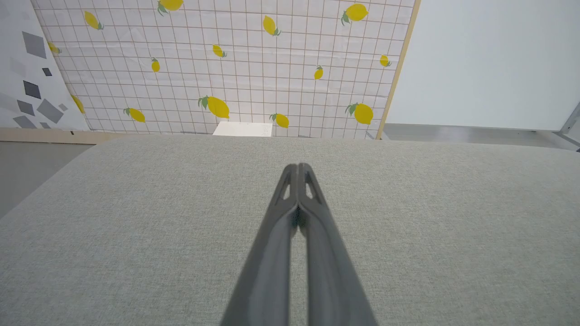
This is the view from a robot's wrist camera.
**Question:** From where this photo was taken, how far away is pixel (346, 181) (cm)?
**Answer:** 30.7 centimeters

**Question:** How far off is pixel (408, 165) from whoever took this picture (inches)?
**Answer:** 13.8 inches

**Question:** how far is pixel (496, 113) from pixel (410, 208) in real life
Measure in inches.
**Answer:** 50.6 inches

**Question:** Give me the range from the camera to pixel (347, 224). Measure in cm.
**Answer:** 24.4 centimeters

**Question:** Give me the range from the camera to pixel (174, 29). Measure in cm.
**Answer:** 72.9 centimeters

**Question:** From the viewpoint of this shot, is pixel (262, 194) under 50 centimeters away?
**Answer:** Yes

